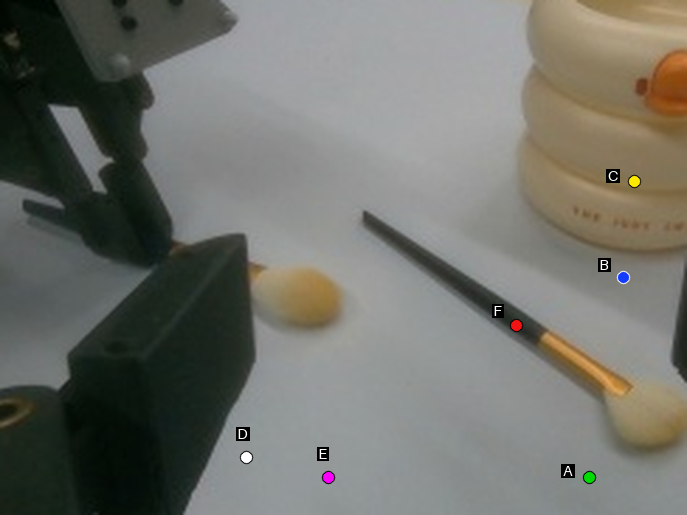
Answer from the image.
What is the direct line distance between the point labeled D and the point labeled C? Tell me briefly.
approx 0.173 meters
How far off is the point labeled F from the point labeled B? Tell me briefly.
Straight line: 0.057 meters.
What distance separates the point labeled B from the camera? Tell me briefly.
About 0.246 meters.
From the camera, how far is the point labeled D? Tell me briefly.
Depth: 0.210 meters.
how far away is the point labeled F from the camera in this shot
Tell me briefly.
The depth is 0.228 meters.
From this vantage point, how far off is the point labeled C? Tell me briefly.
The point labeled C sits about 0.223 meters away.
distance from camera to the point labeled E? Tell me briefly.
Estimated at 0.202 meters.
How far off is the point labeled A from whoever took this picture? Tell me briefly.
The point labeled A sits about 0.189 meters away.
